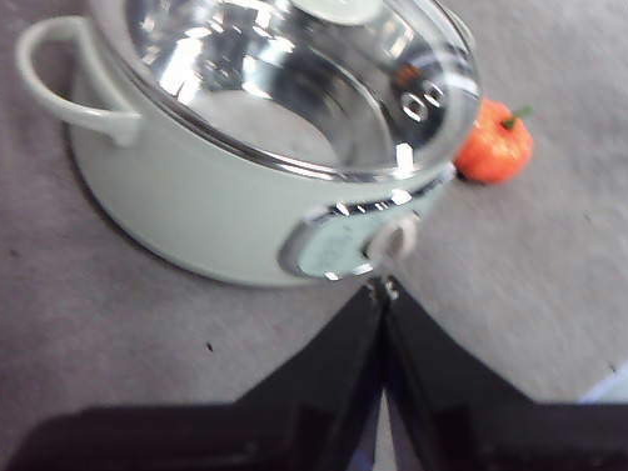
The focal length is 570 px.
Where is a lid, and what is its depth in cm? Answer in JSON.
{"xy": [202, 36], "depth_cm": 40.3}
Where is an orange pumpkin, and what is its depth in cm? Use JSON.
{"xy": [496, 151], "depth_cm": 51.1}
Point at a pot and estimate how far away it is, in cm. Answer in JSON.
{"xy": [270, 108], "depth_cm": 47.0}
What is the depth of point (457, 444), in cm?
6.2
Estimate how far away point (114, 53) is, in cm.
27.1
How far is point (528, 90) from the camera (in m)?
0.683
